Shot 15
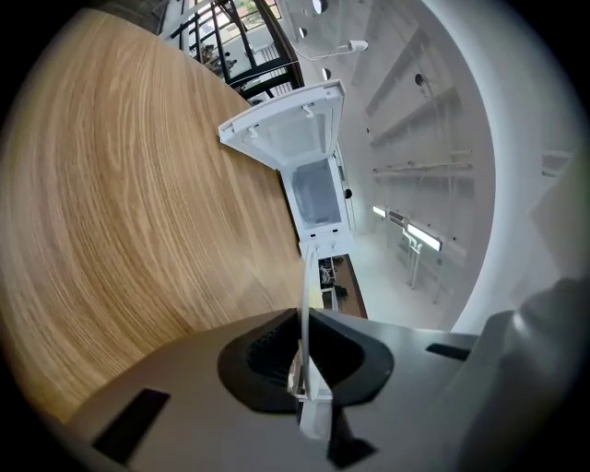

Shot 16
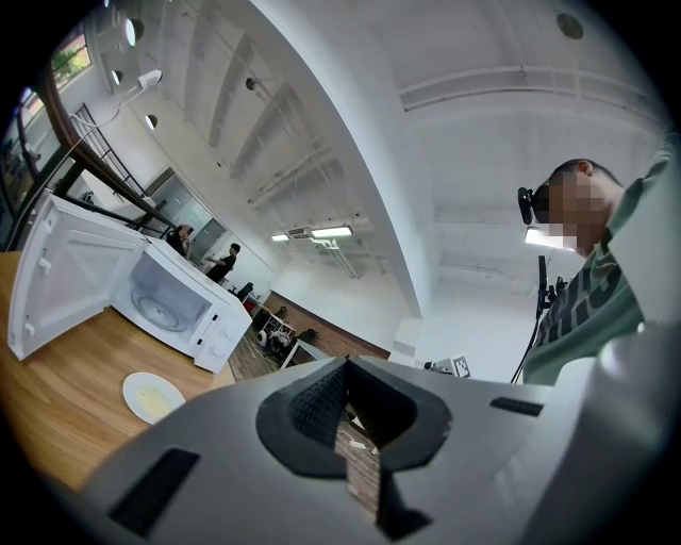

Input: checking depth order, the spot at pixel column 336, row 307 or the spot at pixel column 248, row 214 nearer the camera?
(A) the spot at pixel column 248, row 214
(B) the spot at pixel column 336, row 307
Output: B
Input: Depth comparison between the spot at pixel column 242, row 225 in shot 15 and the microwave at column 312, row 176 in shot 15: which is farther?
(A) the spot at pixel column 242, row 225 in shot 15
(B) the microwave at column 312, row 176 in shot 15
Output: B
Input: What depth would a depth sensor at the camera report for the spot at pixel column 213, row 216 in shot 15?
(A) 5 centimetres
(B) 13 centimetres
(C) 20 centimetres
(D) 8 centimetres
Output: C
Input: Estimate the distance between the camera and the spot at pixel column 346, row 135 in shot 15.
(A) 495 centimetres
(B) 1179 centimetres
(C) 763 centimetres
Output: A
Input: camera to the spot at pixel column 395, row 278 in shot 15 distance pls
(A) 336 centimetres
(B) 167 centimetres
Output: A
